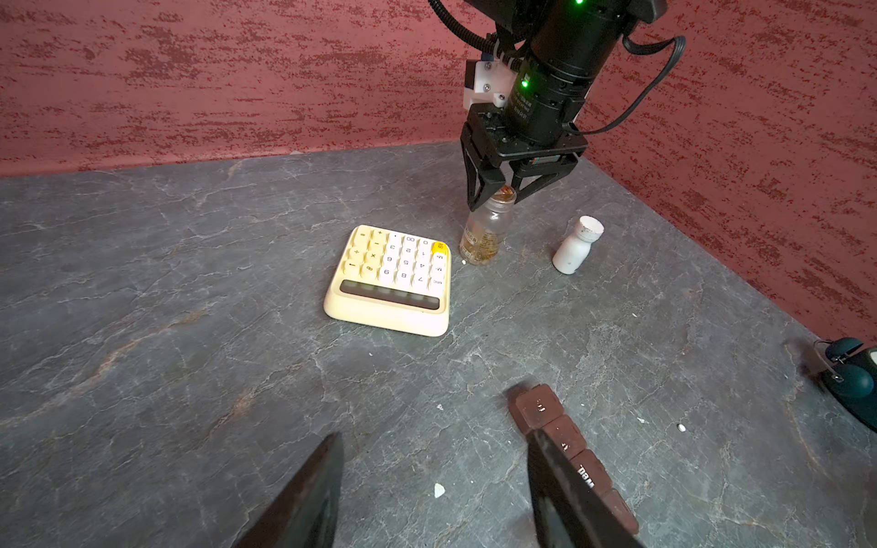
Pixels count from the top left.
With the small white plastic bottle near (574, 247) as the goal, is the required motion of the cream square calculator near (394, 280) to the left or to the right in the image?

right

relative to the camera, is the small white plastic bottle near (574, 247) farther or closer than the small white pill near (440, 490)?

farther

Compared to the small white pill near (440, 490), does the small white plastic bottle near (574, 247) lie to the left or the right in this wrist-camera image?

right

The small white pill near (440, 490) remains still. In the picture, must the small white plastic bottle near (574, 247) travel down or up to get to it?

down

